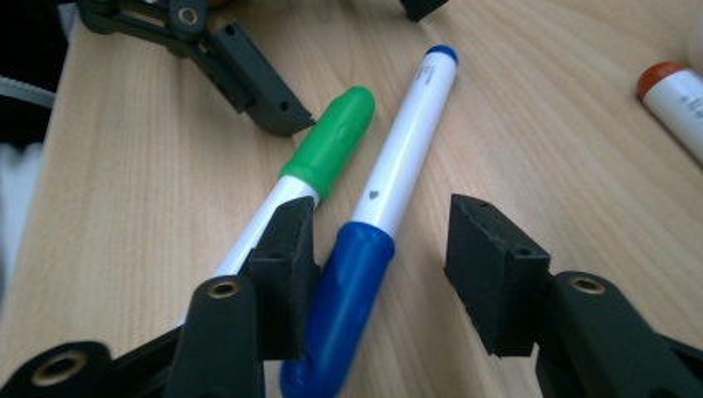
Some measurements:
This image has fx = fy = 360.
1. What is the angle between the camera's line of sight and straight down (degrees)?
around 32°
